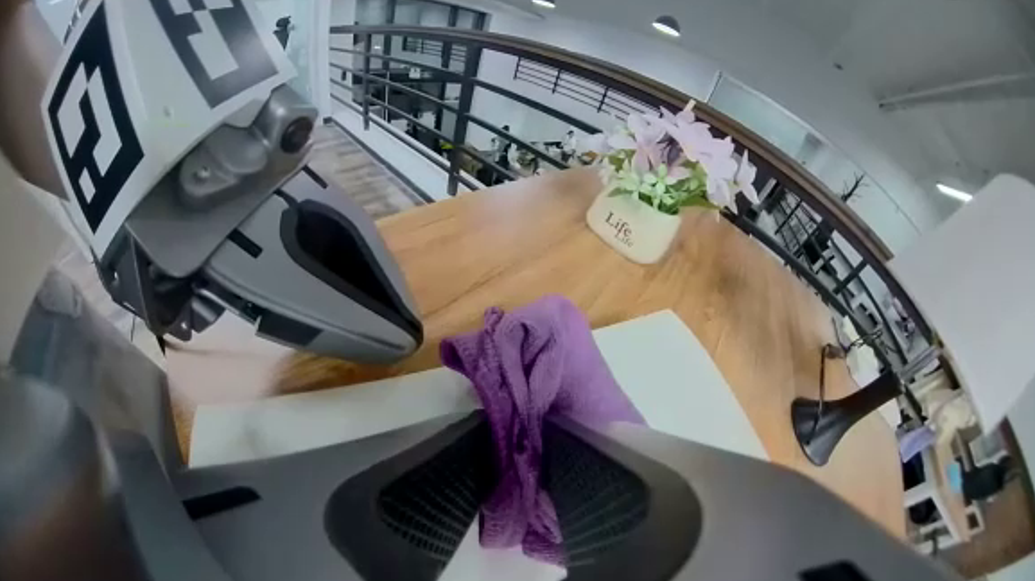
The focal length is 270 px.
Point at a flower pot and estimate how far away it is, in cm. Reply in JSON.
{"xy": [626, 223], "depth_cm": 33.7}
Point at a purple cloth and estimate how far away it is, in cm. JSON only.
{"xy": [535, 364], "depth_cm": 11.1}
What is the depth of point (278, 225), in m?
0.092
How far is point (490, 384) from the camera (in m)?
0.105
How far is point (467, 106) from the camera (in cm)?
123.8
